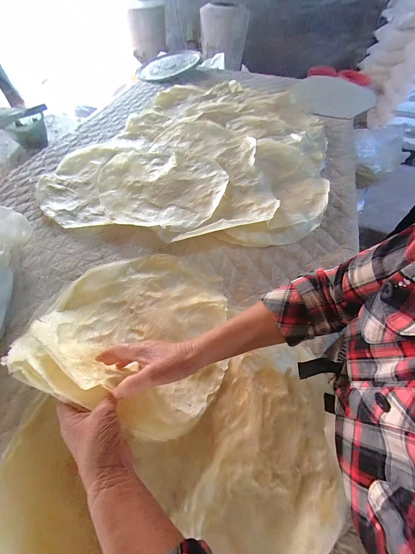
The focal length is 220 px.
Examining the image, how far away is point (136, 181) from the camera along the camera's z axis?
0.643 meters

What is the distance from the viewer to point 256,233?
585mm

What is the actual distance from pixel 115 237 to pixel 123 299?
0.633 ft

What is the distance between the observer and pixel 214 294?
0.499 meters

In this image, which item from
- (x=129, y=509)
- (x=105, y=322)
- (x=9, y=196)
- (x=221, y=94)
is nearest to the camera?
(x=129, y=509)

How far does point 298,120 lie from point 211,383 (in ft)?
3.314

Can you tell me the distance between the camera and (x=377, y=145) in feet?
4.060

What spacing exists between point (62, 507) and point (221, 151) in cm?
86.6

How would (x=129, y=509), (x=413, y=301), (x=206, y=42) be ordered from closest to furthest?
(x=413, y=301), (x=129, y=509), (x=206, y=42)

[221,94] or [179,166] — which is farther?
[221,94]

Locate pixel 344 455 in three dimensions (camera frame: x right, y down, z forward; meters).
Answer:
(0.152, 0.198, 0.246)

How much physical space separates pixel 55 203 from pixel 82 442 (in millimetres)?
614

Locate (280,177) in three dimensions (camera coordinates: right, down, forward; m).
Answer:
(0.226, -0.308, 0.688)

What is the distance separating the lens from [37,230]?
0.580 m

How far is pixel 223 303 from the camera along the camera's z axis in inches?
18.25

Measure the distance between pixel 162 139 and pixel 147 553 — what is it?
908 millimetres

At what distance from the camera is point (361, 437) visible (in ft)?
0.710

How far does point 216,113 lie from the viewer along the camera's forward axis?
850 mm

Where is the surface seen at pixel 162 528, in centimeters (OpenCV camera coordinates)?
(-4.4, 24.9, 21.9)

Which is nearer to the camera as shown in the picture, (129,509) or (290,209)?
(129,509)

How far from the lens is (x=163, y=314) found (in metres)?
0.467

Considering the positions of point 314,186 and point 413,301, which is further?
point 314,186
